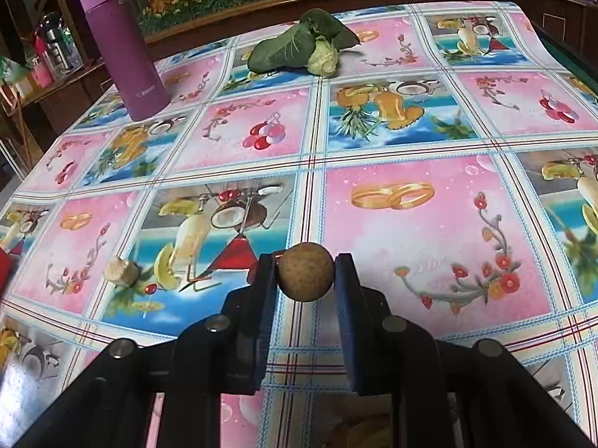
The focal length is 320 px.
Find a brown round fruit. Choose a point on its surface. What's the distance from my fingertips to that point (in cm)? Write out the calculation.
Where the fingertips would meet: pixel (305, 272), depth ≈ 12.9 cm
Brown round fruit: pixel (306, 272), depth ≈ 11.4 cm
Ahead = object depth - fingertip depth = 11.4 - 12.9 = -1.5 cm
Right of the fingertips ≈ 0.0 cm
Down from the fingertips ≈ -0.4 cm
Distance = sqrt(ahead^2 + right^2 + down^2) = sqrt((-1.5)^2 + 0.0^2 + (-0.4)^2) = 1.6 cm
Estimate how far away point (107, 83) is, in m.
1.259
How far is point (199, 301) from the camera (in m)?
0.171
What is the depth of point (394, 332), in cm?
7.6
